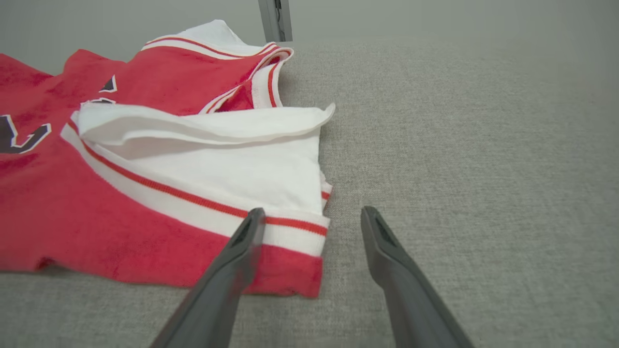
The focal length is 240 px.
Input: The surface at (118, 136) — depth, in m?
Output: 0.119m, roughly.
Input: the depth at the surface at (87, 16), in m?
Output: Roughly 0.532m from the viewpoint.
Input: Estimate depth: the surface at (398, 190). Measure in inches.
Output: It's roughly 5.1in from the lens.
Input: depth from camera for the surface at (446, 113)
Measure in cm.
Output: Approximately 17.2cm.
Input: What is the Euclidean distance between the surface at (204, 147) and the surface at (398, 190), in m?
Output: ~0.111m
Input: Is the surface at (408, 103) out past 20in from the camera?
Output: No
